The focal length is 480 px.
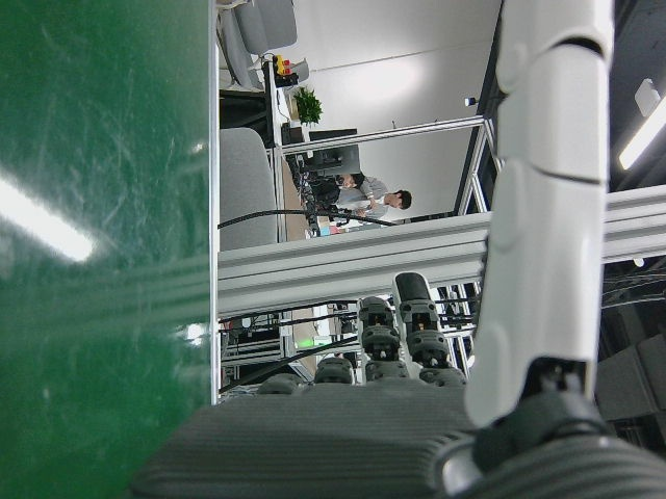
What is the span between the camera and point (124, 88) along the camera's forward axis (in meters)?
0.238

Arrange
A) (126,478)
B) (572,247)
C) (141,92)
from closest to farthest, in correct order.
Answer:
(572,247) → (126,478) → (141,92)

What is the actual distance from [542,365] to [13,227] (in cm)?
15.9

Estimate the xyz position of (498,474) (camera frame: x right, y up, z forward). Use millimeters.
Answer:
(21, -29, 62)

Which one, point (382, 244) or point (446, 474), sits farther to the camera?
point (382, 244)

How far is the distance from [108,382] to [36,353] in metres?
0.039

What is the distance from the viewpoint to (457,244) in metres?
0.467

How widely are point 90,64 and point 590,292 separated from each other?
22.1cm

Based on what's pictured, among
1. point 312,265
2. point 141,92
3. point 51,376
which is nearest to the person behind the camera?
point 51,376

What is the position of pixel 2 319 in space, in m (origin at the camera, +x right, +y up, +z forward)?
(-0.101, -0.020, 0.146)

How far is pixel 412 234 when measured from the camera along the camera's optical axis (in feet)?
1.546

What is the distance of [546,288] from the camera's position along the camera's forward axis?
0.061 m

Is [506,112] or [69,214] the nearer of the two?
[506,112]

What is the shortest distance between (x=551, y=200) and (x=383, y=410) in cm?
4.9

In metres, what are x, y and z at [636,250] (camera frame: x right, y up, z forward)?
(0.280, 0.003, 0.446)

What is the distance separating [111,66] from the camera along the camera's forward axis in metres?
0.229

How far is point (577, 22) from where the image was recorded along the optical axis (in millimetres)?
64

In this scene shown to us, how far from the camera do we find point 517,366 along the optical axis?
0.203ft

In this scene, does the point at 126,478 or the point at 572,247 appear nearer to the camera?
the point at 572,247

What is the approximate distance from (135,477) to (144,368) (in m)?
0.149

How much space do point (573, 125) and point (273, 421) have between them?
6.9cm

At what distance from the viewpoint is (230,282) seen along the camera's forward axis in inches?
18.34

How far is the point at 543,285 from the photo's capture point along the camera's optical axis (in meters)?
0.061
